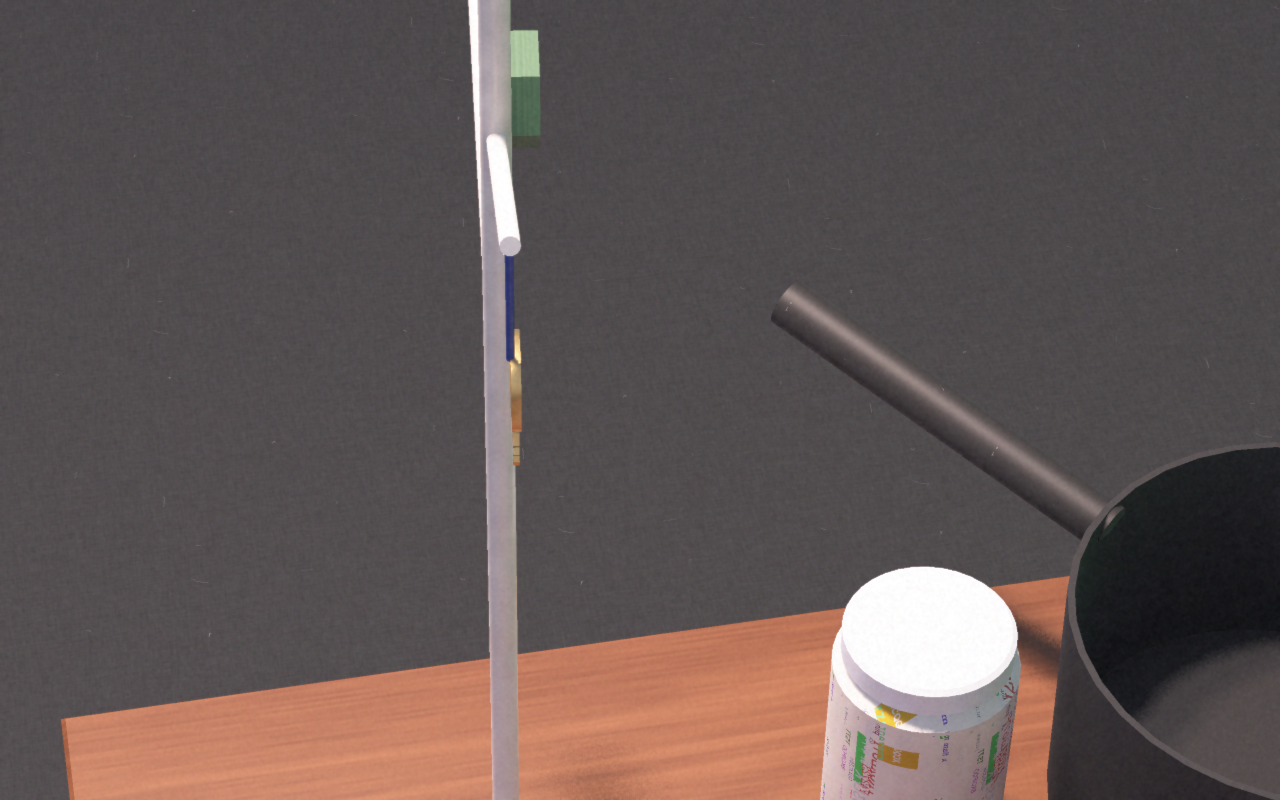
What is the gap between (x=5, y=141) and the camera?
113.62 inches

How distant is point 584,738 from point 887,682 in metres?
0.191

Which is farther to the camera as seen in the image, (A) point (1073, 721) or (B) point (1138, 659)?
(B) point (1138, 659)

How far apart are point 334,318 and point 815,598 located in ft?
1.554

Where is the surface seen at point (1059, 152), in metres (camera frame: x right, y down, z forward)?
(0.352, -0.207, 2.899)

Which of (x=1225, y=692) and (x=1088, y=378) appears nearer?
(x=1225, y=692)

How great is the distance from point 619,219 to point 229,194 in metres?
0.322

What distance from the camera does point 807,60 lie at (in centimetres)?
298.3

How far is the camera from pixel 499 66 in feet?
3.552

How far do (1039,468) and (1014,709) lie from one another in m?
0.115

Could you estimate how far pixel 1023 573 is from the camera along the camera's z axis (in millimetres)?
2548

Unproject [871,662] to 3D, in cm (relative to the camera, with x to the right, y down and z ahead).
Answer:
(9.1, 10.3, 135.2)

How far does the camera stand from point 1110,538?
1449 mm

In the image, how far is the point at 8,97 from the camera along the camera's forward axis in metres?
2.928

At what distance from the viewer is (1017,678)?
1373 millimetres

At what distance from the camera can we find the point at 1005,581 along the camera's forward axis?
2.542 meters

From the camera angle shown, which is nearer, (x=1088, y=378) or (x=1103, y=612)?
(x=1103, y=612)
